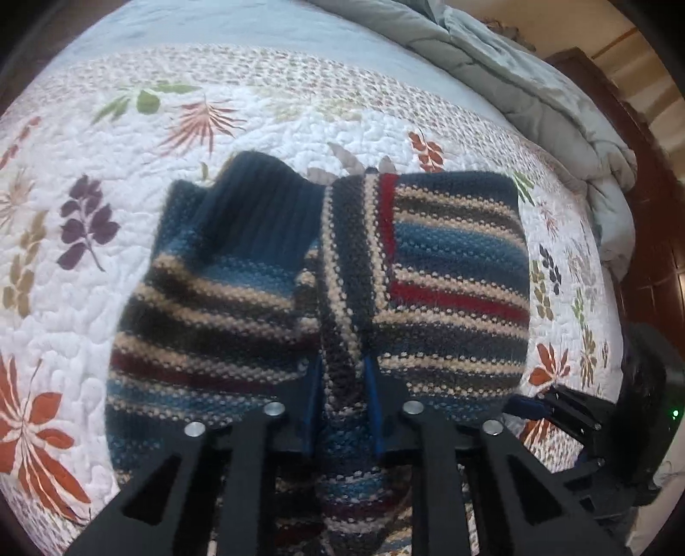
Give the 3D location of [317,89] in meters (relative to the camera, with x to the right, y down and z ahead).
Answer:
(-0.030, -0.265, 0.274)

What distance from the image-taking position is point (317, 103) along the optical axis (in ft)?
0.857

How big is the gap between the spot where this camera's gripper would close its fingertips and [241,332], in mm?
54

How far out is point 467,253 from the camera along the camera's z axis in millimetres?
141

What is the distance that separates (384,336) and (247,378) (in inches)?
2.96

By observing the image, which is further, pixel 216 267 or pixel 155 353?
pixel 216 267

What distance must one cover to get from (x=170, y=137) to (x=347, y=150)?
18.1cm

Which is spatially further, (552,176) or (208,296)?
(552,176)

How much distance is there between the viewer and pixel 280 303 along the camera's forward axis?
0.143 m

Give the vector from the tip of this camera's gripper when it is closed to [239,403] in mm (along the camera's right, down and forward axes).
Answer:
(-53, 26, -9)

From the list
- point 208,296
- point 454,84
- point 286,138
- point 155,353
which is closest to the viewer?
point 155,353

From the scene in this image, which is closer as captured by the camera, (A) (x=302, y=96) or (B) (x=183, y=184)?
(B) (x=183, y=184)

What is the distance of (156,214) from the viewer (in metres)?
0.159

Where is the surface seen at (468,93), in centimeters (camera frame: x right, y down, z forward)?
(31.7, -48.7, 46.3)

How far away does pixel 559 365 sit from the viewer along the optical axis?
0.280 meters

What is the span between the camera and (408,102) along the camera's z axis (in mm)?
337

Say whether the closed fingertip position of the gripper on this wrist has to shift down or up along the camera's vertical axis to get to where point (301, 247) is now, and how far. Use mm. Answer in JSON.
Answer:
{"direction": "up", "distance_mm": 61}

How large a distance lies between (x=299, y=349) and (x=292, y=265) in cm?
5.0

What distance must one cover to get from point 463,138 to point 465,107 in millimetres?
149

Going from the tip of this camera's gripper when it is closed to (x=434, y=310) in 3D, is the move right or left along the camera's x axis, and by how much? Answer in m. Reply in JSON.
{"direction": "right", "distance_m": 0.049}

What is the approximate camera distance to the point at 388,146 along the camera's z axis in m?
0.275

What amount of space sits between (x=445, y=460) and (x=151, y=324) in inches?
5.58

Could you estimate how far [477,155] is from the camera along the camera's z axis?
1.169 ft

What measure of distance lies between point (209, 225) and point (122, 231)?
0.084 meters

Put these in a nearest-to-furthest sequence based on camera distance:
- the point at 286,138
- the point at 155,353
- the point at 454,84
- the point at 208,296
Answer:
the point at 155,353 → the point at 208,296 → the point at 286,138 → the point at 454,84

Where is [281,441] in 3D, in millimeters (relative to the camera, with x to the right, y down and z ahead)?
(-17, 44, 66)

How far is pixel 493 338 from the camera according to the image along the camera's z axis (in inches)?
4.95
